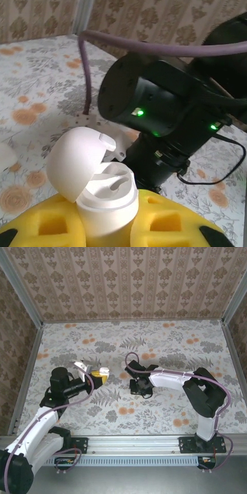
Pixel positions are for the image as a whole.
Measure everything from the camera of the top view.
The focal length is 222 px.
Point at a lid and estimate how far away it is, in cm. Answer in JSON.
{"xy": [76, 161], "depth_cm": 6.6}
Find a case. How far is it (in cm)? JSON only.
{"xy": [105, 198], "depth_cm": 6.9}
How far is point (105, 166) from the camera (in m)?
0.08
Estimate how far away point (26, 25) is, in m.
0.70
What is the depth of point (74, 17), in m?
0.87
